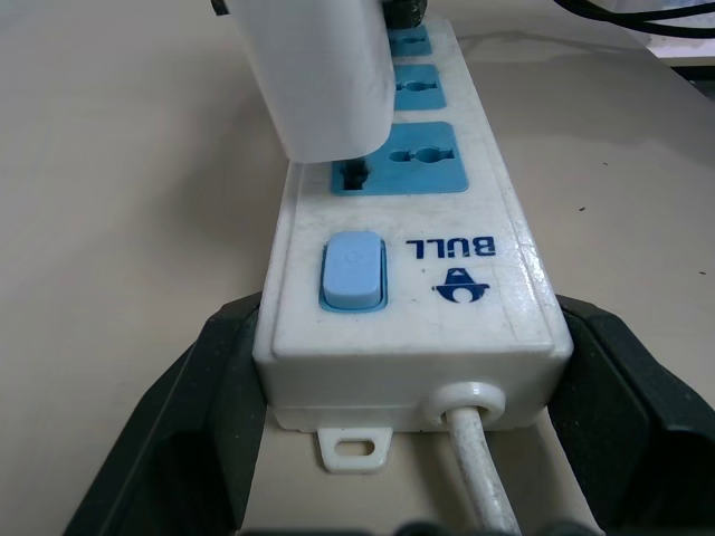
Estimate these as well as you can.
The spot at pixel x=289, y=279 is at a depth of 0.087 m.
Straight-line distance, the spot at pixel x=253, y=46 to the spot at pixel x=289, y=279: 0.042 m.
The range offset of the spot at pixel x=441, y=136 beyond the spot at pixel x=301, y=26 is 0.051 m.
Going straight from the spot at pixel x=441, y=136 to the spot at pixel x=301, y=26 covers 0.060 m.
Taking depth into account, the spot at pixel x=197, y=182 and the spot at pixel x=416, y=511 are 0.130 m apart.
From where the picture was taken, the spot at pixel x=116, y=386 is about 0.106 m away.
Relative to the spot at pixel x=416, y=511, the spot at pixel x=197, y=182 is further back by 0.072 m.
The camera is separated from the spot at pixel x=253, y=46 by 0.070 m.
